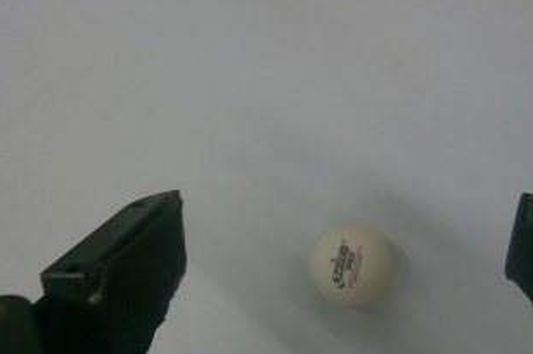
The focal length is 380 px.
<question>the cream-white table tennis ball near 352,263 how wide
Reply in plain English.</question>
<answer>Measured across, the cream-white table tennis ball near 352,263 comes to 3.8 centimeters.</answer>
